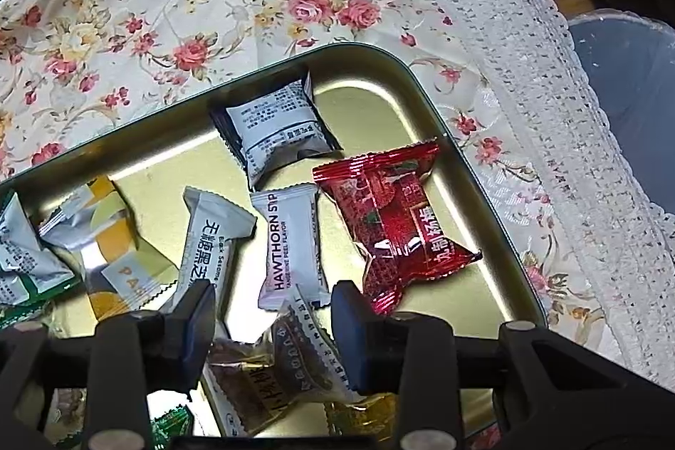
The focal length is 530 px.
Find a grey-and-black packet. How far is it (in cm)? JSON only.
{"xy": [277, 129], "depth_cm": 26.8}
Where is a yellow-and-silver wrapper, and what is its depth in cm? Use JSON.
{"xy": [105, 253], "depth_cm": 26.1}
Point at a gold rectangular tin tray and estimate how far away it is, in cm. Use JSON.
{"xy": [497, 236], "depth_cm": 23.3}
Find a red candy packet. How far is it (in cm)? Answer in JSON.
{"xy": [394, 226], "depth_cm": 23.3}
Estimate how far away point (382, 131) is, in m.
0.28
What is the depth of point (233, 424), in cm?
22.2
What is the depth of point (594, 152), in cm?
26.5
